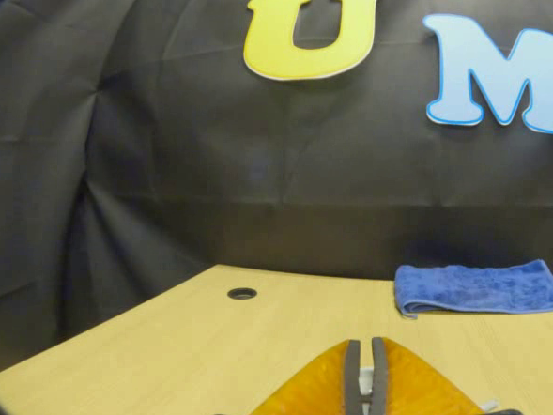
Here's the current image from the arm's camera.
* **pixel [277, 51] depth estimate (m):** 0.640
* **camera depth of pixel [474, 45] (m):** 0.484
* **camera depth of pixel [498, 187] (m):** 0.511
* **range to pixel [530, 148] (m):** 0.467
